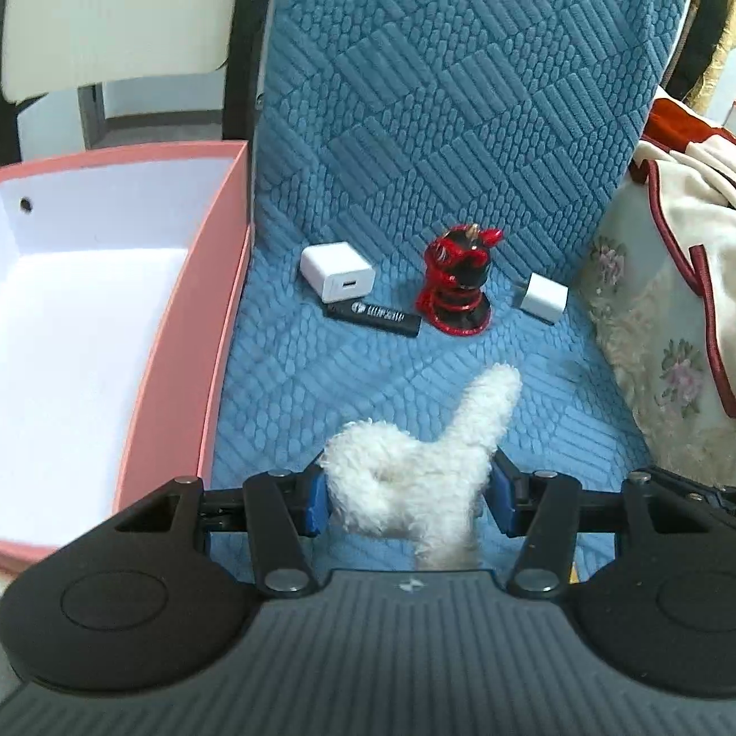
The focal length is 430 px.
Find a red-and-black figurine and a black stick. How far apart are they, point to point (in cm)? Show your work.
Red-and-black figurine: at (459, 283), depth: about 35.4 cm
Black stick: at (375, 317), depth: about 36.0 cm
Gap across the image: about 7.7 cm
Depth gap = 36.0 - 35.4 = 0.6 cm
Straight-line distance = sqrt(gap across the image^2 + depth gap^2) = sqrt(7.7^2 + 0.6^2) = 7.7 cm
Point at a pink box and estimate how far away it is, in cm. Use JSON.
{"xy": [188, 351], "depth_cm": 20.4}
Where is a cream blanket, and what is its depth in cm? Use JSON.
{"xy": [724, 283], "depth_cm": 27.0}
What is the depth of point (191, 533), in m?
0.07
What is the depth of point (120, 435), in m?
0.24
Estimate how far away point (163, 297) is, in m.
0.33
